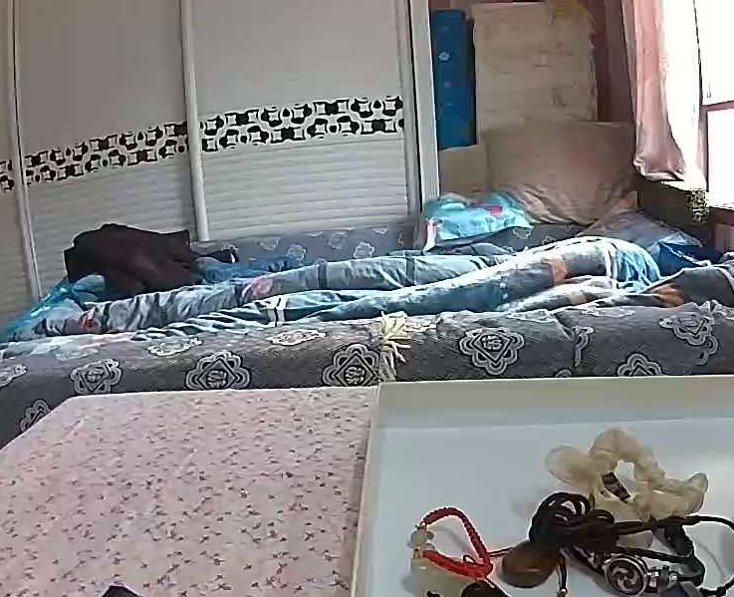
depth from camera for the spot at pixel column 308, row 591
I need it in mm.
About 252mm
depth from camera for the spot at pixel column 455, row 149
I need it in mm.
About 2806mm
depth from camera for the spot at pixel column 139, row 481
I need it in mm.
About 366mm
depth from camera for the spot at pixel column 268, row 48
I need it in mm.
About 2603mm
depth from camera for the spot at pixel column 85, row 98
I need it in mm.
About 2671mm
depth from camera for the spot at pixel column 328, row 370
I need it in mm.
About 762mm
